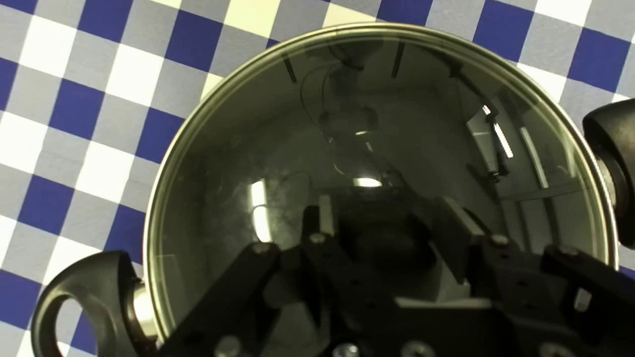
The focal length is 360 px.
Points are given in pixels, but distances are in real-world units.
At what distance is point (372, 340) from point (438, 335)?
0.02 meters

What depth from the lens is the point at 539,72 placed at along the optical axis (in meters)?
0.30

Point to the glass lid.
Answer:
[387, 149]

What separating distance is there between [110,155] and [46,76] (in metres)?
0.09

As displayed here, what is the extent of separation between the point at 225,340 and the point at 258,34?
0.28 m

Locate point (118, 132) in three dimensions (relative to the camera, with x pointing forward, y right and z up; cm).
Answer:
(31.8, -17.4, 4.1)

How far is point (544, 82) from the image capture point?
11.72 inches

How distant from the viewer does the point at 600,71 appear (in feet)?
0.97

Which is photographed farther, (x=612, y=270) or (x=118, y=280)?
(x=118, y=280)

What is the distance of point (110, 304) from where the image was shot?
8.45 inches

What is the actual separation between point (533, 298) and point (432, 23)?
0.874 ft

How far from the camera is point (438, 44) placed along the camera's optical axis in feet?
0.64

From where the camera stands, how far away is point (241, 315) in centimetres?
9.0

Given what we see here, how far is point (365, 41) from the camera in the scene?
20.1cm

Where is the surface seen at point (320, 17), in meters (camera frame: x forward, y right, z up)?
(0.305, 0.002, 0.137)

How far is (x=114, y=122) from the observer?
0.32m

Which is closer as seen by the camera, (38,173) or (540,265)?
(540,265)

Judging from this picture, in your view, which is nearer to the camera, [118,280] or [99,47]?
[118,280]
